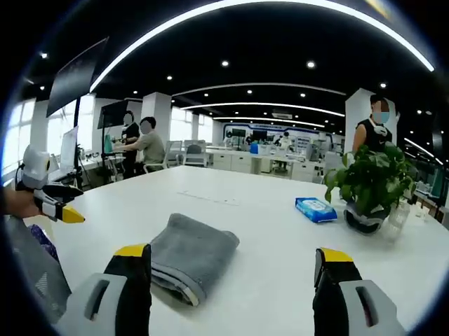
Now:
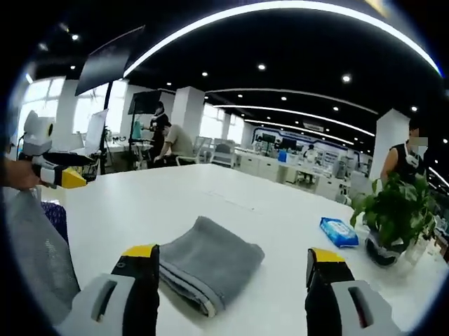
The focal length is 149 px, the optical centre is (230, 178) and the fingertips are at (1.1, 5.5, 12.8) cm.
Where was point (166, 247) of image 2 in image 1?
[152, 245]
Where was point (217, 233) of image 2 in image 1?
[191, 226]
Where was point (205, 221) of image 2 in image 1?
[178, 217]
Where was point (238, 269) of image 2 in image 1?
[215, 256]
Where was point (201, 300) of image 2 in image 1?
[182, 289]
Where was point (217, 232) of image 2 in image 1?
[190, 226]
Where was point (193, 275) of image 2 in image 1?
[171, 267]
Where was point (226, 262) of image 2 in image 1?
[202, 252]
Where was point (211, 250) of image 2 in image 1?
[186, 242]
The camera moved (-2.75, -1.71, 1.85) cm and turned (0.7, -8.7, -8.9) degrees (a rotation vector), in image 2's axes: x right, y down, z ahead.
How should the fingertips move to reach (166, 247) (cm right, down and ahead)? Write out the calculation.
Match in image 1: (152, 245)
Lens distortion: large, but it mostly cancels out here
Corrected for the turn = (152, 245) rotated by (-0.7, 8.7, 8.9) degrees = (170, 232)
Shift in y = 232 - 247 = -15 px
Pixels from centre = 232 - 178 = 54 px
Depth = (focal length * move down - pixels from centre * move ahead) / shift = (149 * (-1.71) - 54 * 1.85) / (-15) = (-254.79 - 99.9) / (-15) = -354.69 / (-15) = 23.6 cm
Right of the camera ≈ -11.9 cm
Down from the camera ≈ 12.7 cm
Offset = (right, down, depth) - fingertips = (-11.9, 12.7, 23.6) - (1.1, 5.5, 12.8) = (-13.0, 7.2, 10.8) cm
Between the fingers? no
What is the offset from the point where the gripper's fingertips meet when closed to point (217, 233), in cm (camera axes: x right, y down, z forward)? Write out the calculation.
Match in image 1: (191, 226)
Lens distortion: too large to triangulate
Depth ≈ 28.9 cm
Right of the camera ≈ -2.6 cm
Down from the camera ≈ 11.2 cm
Offset = (right, down, depth) - fingertips = (-2.6, 11.2, 28.9) - (1.1, 5.5, 12.8) = (-3.7, 5.7, 16.1) cm
Between the fingers? no
